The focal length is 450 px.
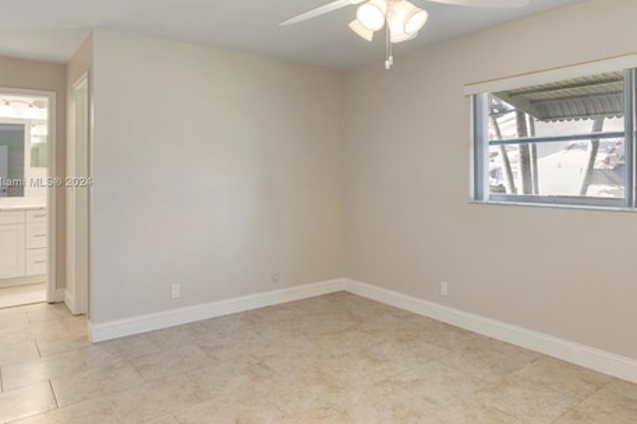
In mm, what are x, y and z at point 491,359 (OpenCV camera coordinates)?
(1245, 1051, 3226)

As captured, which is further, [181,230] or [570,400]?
[181,230]

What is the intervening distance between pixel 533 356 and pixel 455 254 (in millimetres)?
1031

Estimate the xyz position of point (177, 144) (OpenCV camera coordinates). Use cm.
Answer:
(-124, -61, 413)

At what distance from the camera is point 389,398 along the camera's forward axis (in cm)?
274

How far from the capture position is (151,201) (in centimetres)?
405

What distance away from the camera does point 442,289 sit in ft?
13.3

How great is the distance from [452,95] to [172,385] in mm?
3066

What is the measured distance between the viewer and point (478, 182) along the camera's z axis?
3.77 m

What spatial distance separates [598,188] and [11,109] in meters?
6.53

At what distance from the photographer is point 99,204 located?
381 centimetres

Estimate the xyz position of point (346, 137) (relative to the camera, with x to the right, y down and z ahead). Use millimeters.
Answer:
(327, -854, 5119)

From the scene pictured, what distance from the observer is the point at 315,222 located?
5045 mm

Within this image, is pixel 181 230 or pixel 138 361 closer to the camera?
pixel 138 361

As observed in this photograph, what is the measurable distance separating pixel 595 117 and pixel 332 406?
101 inches

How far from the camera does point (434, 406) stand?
8.59ft

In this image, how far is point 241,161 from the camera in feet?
14.8

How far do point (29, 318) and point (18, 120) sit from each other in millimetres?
2783

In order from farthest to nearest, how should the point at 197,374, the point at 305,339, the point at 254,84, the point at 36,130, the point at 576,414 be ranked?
the point at 36,130, the point at 254,84, the point at 305,339, the point at 197,374, the point at 576,414

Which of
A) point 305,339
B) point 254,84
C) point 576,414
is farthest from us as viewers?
point 254,84

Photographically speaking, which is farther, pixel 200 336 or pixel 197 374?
pixel 200 336

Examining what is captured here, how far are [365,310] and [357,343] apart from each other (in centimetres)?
85

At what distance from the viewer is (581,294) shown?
3.04 metres
